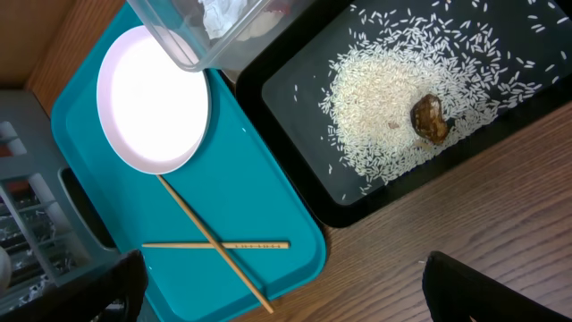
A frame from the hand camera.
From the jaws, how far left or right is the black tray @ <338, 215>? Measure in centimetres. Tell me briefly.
5.7 centimeters to the right.

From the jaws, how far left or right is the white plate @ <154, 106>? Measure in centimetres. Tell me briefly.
17.5 centimeters to the left.

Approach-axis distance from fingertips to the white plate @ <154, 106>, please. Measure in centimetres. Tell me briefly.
Looks like 30.9 centimeters.

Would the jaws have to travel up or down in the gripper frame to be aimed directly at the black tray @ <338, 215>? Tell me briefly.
Go down.

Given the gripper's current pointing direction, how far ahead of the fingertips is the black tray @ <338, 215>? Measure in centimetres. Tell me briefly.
Still 18.6 centimeters.

